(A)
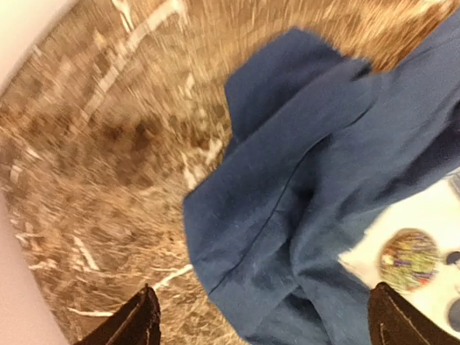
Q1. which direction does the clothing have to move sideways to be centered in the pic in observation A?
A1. left

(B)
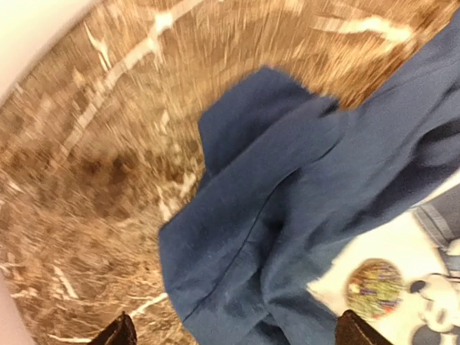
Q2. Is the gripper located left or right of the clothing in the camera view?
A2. left

